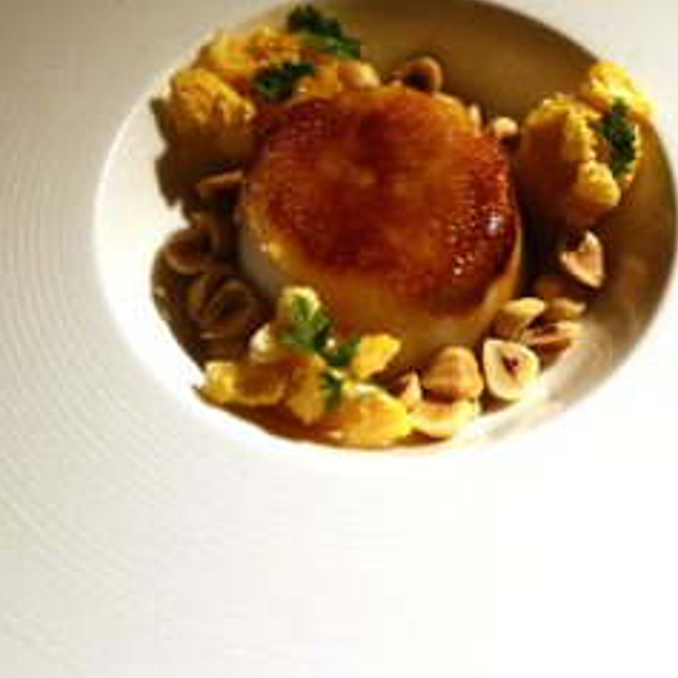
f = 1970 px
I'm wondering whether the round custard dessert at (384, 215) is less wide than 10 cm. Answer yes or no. yes
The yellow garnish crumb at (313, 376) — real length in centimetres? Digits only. 3.9
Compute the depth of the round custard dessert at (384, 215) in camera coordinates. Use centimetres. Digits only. 40.2
